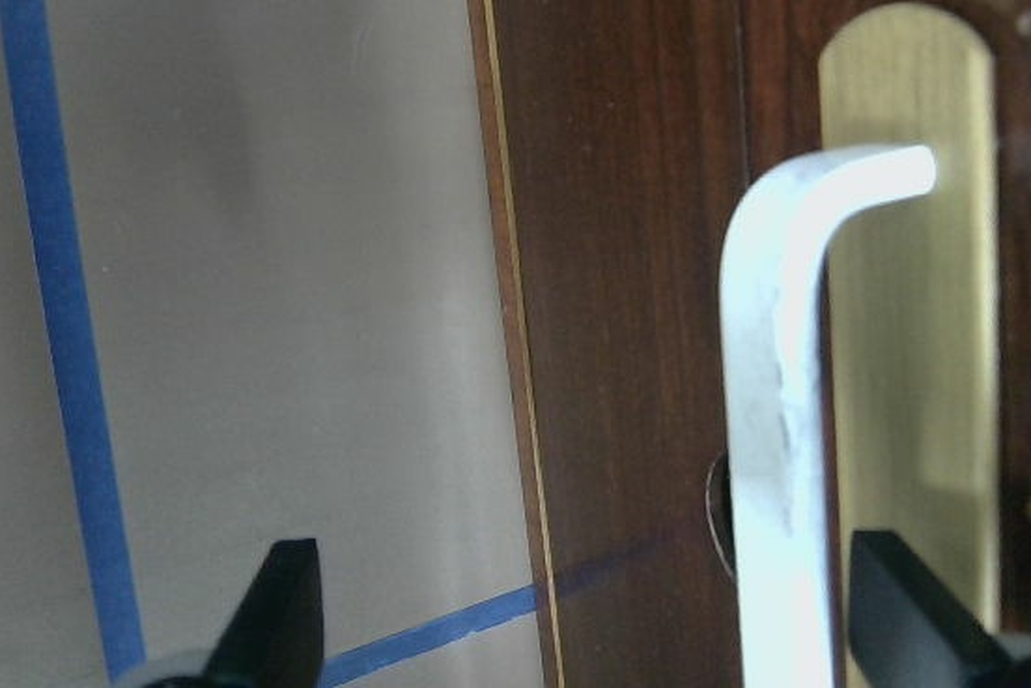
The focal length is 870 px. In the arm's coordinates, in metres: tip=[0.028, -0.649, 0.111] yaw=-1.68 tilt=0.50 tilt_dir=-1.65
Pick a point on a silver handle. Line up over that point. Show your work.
Silver handle: pixel (777, 389)
Going straight down, the gripper lands at: (372, 403)
Error right in the image ≈ 0.007 m
Error up in the image ≈ 0.040 m
Image right, in the arm's axes = (cos(yaw), sin(yaw)) = (cos(-1.68), sin(-1.68)) = (-0.109, -0.994)
Image up, in the arm's axes = (-sin(yaw), cos(yaw)) = (0.994, -0.109)
Move = error right * image right + error up * image up = 0.007 * (-0.109, -0.994) + 0.040 * (0.994, -0.109) = (0.039, -0.011) m
Goal = tip + move = (0.028, -0.649) + (0.039, -0.011) = (0.067, -0.660) m
Length of the move = sqrt(0.039^2 + (-0.011)^2) = 0.041 m
Lined up before the move (within 0.02 m)? 0.041 >= 0.02, so no
